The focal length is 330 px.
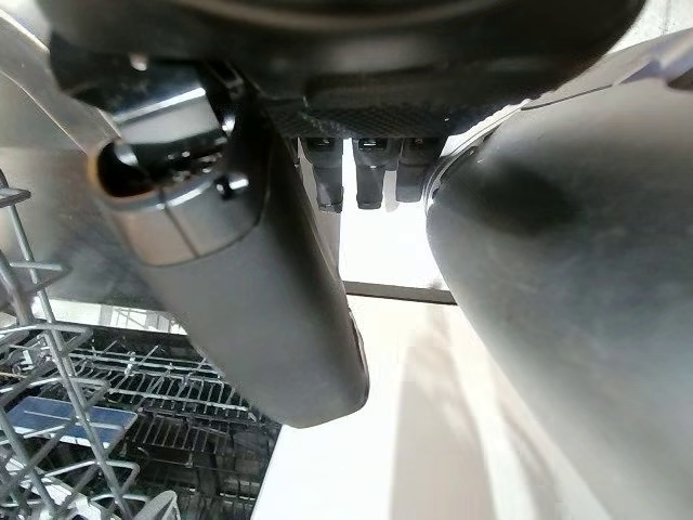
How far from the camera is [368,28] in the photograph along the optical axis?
1.64 inches

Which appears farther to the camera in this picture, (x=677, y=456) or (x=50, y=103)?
(x=50, y=103)

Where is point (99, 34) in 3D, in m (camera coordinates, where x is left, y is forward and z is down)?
(0.029, 0.038, -0.027)

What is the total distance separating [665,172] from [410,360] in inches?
20.30

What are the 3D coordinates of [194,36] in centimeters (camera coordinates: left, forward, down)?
(1.8, 4.0, -2.8)

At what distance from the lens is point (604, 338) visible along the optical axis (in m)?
0.073

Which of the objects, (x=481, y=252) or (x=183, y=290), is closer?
(x=183, y=290)

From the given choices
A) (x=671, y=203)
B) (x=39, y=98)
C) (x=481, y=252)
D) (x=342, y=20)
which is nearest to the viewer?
(x=342, y=20)

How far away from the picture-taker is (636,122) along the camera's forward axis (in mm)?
93

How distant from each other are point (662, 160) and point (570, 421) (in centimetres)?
6.7

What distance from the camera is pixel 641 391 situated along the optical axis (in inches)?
2.55

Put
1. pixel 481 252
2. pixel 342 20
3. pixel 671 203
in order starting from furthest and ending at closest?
pixel 481 252
pixel 671 203
pixel 342 20

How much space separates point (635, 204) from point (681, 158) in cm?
1.5

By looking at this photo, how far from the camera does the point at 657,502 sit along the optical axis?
0.055 m

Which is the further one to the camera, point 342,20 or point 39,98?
point 39,98

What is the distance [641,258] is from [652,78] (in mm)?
77

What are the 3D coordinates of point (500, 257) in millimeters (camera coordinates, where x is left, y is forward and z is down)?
(-42, 89, -3)

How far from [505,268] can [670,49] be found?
108 mm

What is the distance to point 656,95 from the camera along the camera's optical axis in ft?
0.316

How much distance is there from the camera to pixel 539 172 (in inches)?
4.27

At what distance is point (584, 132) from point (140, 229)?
0.420ft

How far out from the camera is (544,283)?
70 mm

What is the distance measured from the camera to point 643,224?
0.074 m
